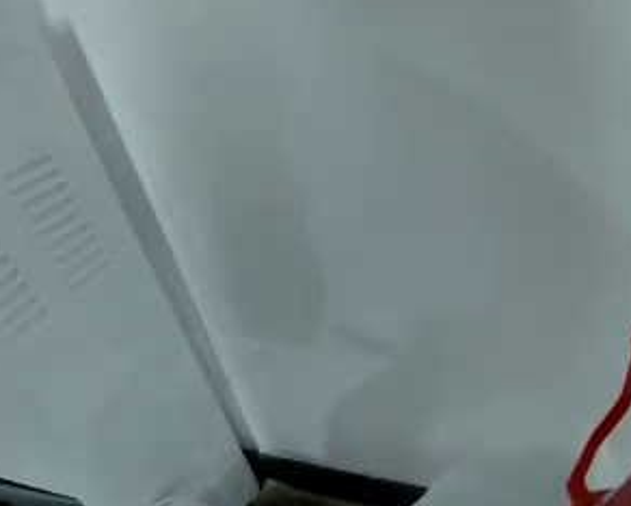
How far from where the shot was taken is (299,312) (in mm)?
343

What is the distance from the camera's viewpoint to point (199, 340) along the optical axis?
38.3 centimetres

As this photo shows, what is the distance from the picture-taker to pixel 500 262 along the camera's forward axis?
26.2 cm

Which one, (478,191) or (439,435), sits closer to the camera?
(478,191)

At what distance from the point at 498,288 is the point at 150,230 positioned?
1.085 ft

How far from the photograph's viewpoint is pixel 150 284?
318mm

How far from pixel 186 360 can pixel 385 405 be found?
0.248 m

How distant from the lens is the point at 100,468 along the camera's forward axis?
22.8 centimetres

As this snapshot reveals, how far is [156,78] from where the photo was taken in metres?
0.265

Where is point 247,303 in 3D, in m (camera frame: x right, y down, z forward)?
(-0.074, 0.054, 0.356)

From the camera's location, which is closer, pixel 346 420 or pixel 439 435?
pixel 439 435

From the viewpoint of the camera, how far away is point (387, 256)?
289 millimetres

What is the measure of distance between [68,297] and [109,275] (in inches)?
1.87

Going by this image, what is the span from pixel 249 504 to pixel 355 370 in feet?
1.209

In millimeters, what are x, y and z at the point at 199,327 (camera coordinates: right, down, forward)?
(-143, 89, 383)

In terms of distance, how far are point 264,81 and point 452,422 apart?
382 millimetres

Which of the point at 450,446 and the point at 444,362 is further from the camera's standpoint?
the point at 450,446

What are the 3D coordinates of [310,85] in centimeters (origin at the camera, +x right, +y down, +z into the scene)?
(0.0, -12.2, 24.6)

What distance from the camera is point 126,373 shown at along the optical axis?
0.276 metres

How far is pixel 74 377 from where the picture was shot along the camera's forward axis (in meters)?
0.224

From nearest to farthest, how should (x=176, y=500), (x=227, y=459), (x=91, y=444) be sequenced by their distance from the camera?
(x=91, y=444) → (x=176, y=500) → (x=227, y=459)

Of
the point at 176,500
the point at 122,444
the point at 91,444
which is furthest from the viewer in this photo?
the point at 176,500

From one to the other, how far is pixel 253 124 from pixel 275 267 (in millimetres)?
130
